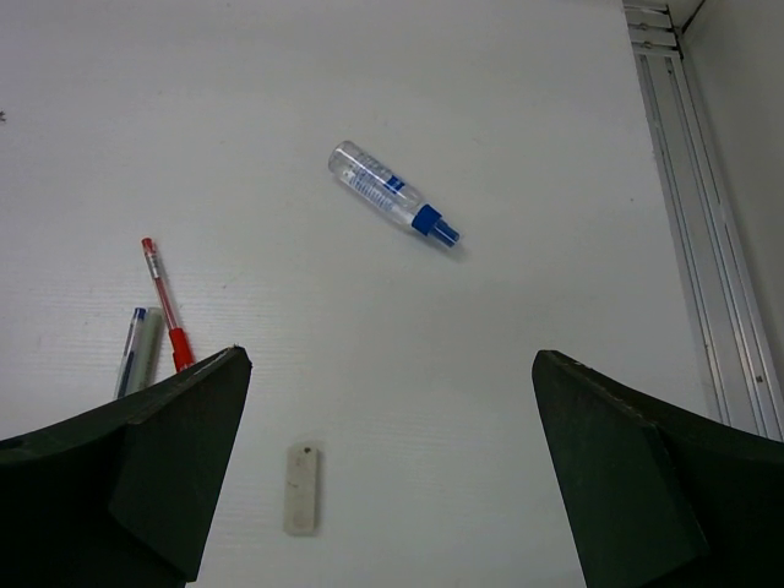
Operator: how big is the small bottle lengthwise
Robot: 12.7 centimeters
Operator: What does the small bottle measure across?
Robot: 3.1 centimeters
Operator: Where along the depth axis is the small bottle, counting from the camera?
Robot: 39.4 centimeters
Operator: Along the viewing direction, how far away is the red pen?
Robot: 35.0 centimeters
